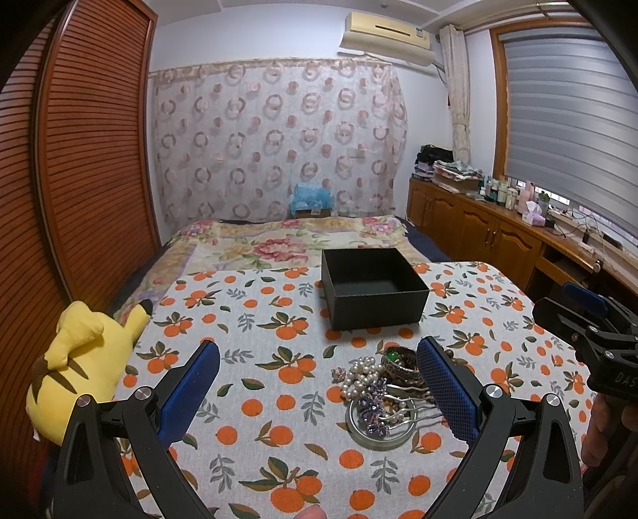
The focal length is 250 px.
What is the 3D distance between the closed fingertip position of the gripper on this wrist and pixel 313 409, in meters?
0.13

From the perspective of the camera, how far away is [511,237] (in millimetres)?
1119

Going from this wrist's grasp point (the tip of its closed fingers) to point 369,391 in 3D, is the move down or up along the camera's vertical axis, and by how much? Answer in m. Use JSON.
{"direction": "down", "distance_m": 0.080}

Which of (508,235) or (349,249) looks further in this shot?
(508,235)

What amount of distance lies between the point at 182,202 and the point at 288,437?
2.27m

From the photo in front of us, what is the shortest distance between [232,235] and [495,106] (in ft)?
7.49

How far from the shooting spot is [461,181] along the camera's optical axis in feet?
5.06

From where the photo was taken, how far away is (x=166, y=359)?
0.822 feet

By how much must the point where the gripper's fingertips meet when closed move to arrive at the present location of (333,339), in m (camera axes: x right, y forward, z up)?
(0.018, 0.170, -0.050)

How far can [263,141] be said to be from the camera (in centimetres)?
184.3

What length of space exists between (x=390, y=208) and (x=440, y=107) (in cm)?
123.8

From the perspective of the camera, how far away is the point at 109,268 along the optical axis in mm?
705

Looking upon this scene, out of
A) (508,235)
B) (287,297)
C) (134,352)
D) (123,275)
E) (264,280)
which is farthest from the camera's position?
(508,235)

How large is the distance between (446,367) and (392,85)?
2465 millimetres

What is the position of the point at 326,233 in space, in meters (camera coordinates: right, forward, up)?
(0.044, 1.393, 0.217)

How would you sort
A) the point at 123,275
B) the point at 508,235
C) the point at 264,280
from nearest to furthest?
the point at 264,280
the point at 123,275
the point at 508,235

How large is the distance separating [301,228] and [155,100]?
1846mm

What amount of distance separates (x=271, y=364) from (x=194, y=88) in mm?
2292

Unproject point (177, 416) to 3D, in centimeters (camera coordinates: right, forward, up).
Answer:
(-4.9, 6.3, -5.0)

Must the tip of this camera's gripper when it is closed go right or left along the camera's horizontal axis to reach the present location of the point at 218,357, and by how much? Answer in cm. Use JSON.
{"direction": "left", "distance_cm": 5.0}

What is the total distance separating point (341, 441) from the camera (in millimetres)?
184

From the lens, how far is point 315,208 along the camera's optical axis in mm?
2001

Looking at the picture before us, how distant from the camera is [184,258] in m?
1.00

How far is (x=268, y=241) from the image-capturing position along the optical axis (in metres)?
1.29

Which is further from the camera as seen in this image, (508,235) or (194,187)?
(194,187)

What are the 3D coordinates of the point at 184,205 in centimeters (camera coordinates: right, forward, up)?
(-123.0, 195.1, 61.1)

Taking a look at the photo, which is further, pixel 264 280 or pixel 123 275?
pixel 123 275
